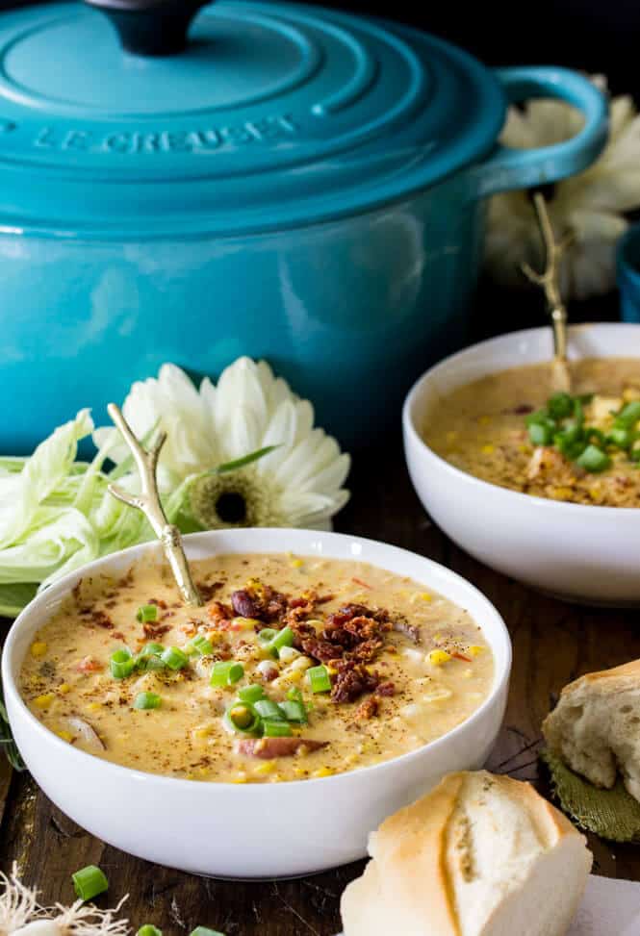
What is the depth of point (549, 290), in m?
1.028
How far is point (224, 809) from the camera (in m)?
0.788
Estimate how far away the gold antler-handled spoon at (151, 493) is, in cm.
89.9
